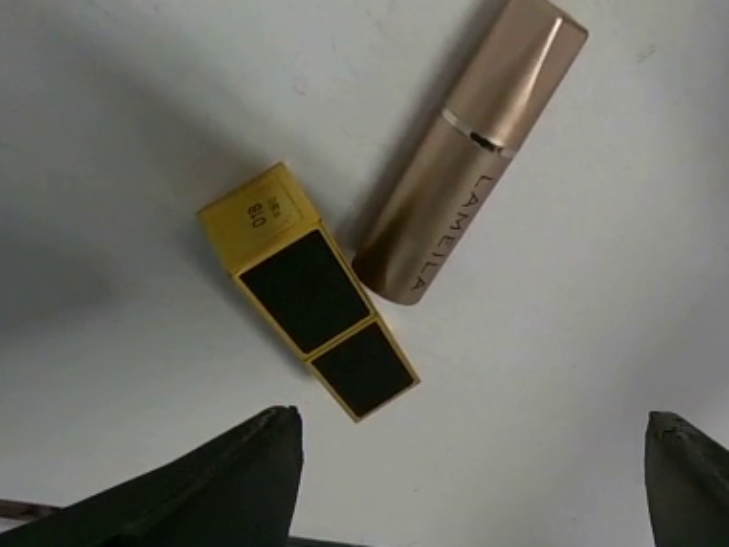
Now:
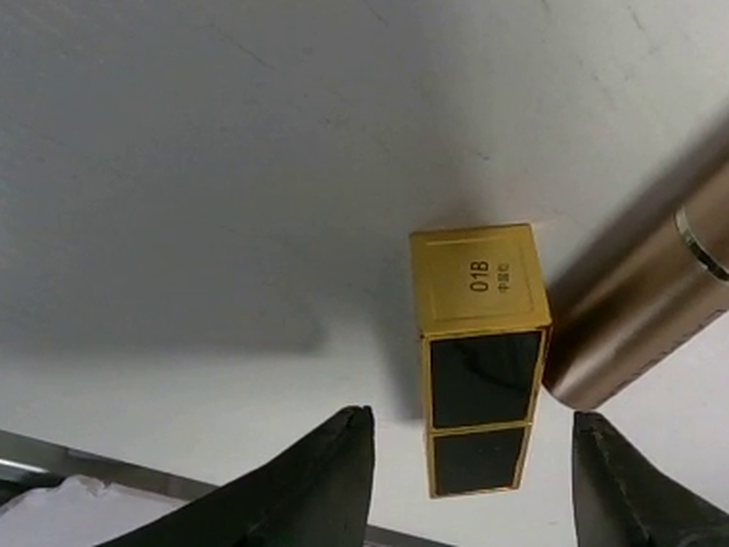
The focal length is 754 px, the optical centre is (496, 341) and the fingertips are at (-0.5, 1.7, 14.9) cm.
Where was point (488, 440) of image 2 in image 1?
[358, 348]
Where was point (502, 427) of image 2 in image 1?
[357, 329]
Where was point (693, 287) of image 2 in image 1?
[462, 159]
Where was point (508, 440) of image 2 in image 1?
[373, 341]
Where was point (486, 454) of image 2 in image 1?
[367, 361]
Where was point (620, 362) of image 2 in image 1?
[421, 246]
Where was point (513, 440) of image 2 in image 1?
[377, 339]
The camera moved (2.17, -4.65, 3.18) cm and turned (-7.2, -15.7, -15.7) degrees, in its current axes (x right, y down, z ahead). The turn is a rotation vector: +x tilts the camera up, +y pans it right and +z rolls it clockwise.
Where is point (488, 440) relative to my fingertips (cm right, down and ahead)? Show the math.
In image 1: (358, 348)
Lens distortion: small
With the camera's turn undone = (358, 348) rotated by (7.2, 15.7, 15.7) degrees = (580, 245)
Shift in y = 245 - 440 = -195 px
Pixels from centre = 245 - 341 = -96 px
Depth = (focal length × move down - pixels from centre × move ahead) / shift = (754 × (-4.65) - (-96) × 3.18) / (-195) = (-3506.1 - (-305.28)) / (-195) = -3200.82 / (-195) = 16.4 cm
Right of the camera = (x - centre x) × depth / focal length = (488 - 496) × 16.4 / 754 = -0.2 cm
Down from the camera = (y - centre y) × depth / focal length = (440 - 341) × 16.4 / 754 = 2.2 cm
From the fingertips = (right, down, depth) - fingertips = (-0.2, 2.2, 16.4) - (-0.5, 1.7, 14.9) = (0.3, 0.5, 1.5) cm
Between the fingers? maybe
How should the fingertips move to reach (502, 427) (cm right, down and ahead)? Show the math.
In image 1: (357, 329)
Lens distortion: small
With the camera's turn undone = (357, 329) rotated by (7.2, 15.7, 15.7) degrees = (584, 226)
Shift in y = 226 - 427 = -201 px
Pixels from centre = 226 - 341 = -115 px
Depth = (focal length × move down - pixels from centre × move ahead) / shift = (754 × (-4.65) - (-115) × 3.18) / (-201) = (-3506.1 - (-365.7)) / (-201) = -3140.4 / (-201) = 15.6 cm
Right of the camera = (x - centre x) × depth / focal length = (502 - 496) × 15.6 / 754 = 0.1 cm
Down from the camera = (y - centre y) × depth / focal length = (427 - 341) × 15.6 / 754 = 1.8 cm
From the fingertips = (right, down, depth) - fingertips = (0.1, 1.8, 15.6) - (-0.5, 1.7, 14.9) = (0.6, 0.1, 0.7) cm
Between the fingers? yes
